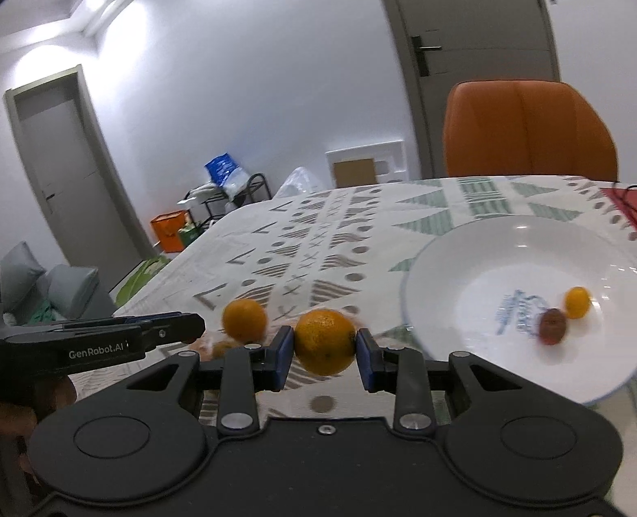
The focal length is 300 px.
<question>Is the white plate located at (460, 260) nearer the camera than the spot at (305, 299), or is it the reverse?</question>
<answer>white plate located at (460, 260)</answer>
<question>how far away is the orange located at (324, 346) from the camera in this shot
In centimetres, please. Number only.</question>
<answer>12.2</answer>
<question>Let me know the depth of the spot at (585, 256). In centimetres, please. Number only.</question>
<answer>19.0</answer>
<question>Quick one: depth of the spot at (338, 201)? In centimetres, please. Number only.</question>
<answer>49.5</answer>
